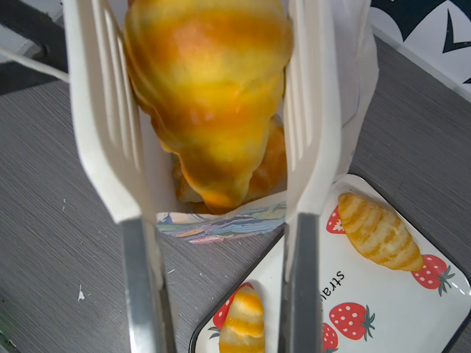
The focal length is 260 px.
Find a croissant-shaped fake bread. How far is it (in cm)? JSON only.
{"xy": [379, 235], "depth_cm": 34.6}
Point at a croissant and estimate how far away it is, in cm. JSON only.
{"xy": [242, 334], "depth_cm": 32.7}
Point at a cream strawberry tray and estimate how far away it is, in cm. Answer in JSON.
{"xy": [397, 316], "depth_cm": 37.1}
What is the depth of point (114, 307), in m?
0.367
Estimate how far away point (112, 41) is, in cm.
8.2
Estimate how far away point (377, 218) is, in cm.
35.2
